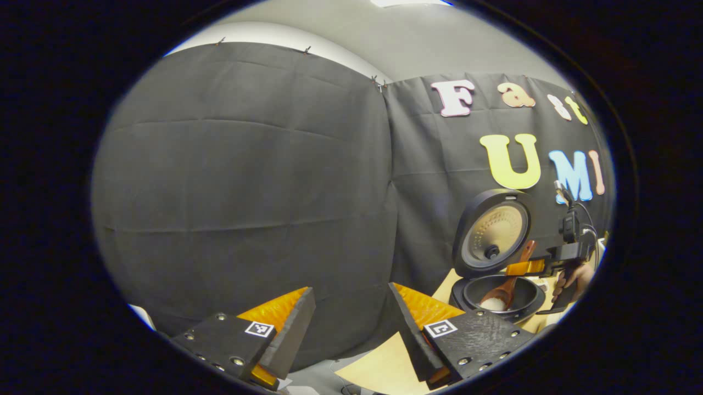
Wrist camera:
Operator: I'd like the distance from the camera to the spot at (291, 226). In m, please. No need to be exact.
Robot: about 0.58 m
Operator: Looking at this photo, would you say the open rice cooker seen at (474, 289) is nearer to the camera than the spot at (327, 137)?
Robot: yes
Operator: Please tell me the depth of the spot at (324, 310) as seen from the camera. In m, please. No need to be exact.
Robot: about 0.61 m
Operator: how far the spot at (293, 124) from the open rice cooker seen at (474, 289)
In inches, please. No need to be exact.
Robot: about 34 in
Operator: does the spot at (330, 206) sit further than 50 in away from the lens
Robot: no
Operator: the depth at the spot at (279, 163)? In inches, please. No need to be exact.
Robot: about 22 in
